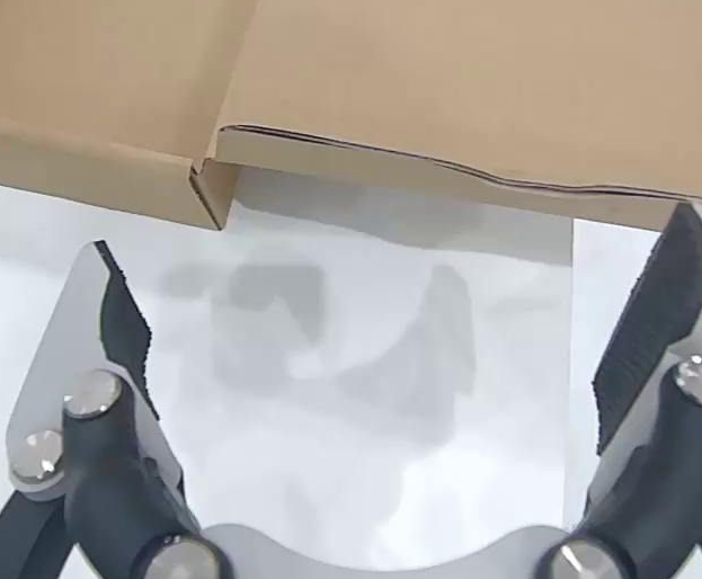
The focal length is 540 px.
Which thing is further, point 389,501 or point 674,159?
point 389,501

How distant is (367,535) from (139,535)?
6.85 inches

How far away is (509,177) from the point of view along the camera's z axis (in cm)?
17.1

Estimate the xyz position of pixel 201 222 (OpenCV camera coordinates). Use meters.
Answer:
(-0.065, -0.027, 0.237)

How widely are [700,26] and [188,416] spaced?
0.247m

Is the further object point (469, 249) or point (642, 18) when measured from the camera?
point (469, 249)

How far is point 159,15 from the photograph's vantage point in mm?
255

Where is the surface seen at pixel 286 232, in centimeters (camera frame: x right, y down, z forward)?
(-3.0, -2.4, 24.5)

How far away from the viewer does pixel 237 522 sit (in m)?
0.230

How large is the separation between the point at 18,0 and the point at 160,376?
0.194 m

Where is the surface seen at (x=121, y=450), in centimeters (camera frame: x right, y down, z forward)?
(-3.0, 2.1, 8.0)

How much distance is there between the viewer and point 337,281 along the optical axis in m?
0.243

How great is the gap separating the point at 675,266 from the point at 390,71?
12.4cm

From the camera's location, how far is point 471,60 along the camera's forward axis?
0.586ft

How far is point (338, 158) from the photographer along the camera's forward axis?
167 mm

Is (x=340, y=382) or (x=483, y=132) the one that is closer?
(x=483, y=132)

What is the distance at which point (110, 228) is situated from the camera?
24.6 cm

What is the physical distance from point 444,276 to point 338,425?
0.242ft

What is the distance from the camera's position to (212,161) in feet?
0.644

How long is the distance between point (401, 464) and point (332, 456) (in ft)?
0.089

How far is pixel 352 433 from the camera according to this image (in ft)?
0.770
